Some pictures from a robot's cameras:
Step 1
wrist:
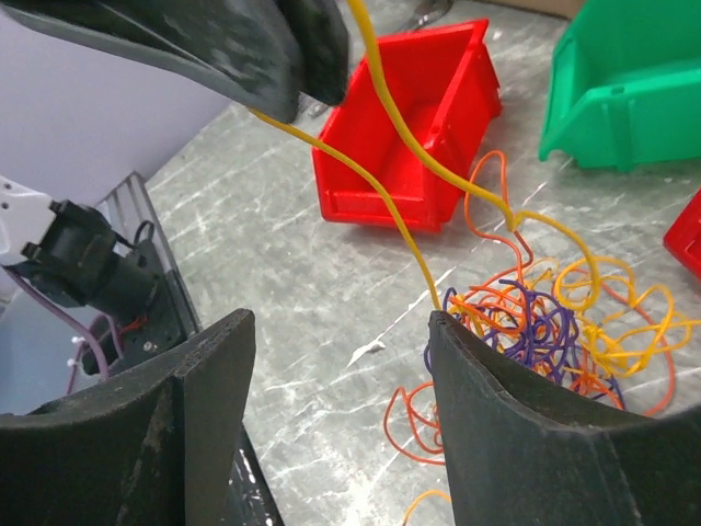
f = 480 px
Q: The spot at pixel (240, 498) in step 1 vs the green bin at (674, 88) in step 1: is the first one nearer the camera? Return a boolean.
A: false
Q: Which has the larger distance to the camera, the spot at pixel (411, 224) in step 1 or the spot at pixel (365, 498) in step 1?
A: the spot at pixel (411, 224) in step 1
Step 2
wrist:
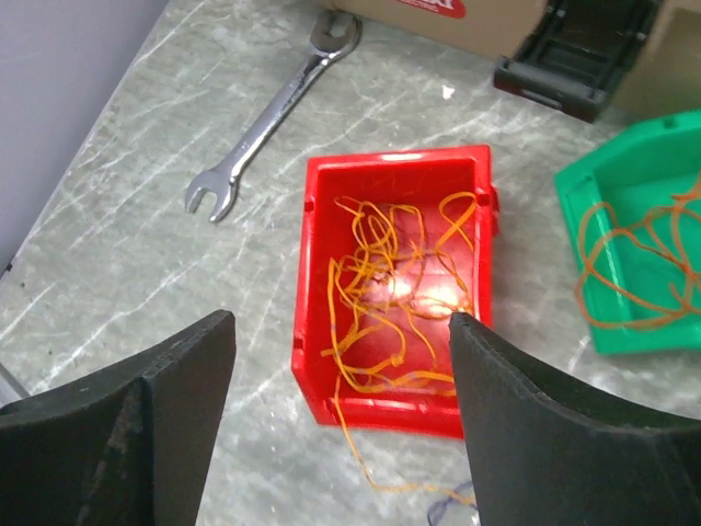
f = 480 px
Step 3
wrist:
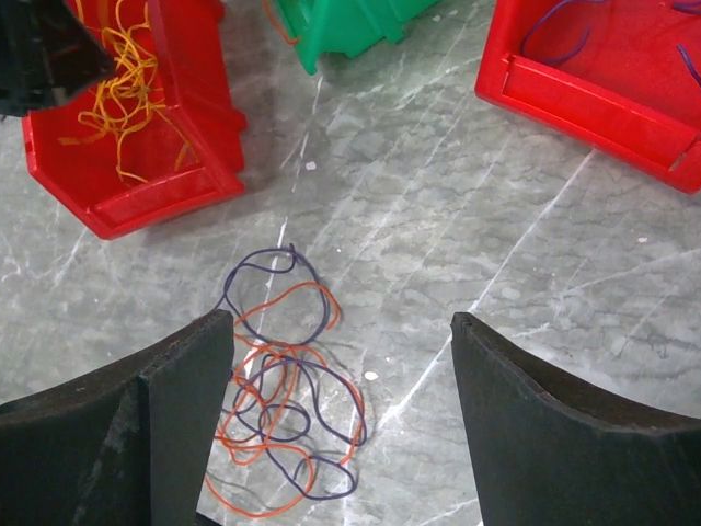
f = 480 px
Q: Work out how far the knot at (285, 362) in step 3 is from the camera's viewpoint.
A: about 318 millimeters
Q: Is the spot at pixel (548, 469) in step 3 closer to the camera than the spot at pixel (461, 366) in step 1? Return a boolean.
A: true
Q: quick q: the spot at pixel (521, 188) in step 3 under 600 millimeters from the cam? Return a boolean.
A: true
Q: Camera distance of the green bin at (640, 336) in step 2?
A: about 258 millimeters
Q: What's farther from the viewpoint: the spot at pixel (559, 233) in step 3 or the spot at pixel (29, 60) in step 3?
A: the spot at pixel (559, 233) in step 3
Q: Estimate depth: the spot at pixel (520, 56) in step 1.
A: about 461 millimeters
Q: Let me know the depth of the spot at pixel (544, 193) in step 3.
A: about 268 millimeters
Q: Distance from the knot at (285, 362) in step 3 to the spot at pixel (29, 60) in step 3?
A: about 216 millimeters
